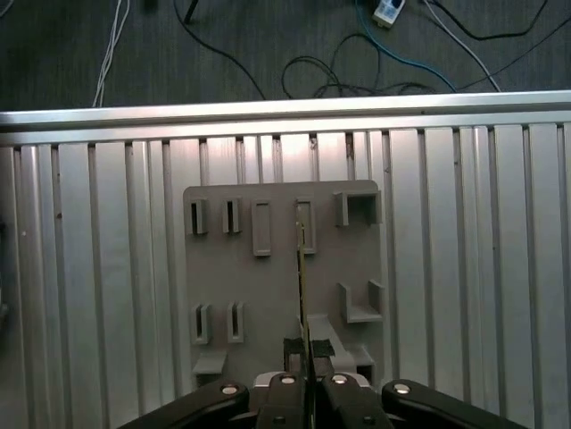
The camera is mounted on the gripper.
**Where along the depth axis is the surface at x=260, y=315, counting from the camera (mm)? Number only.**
375

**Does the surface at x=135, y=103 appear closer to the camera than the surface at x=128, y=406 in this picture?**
No.

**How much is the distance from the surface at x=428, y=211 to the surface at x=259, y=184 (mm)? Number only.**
188

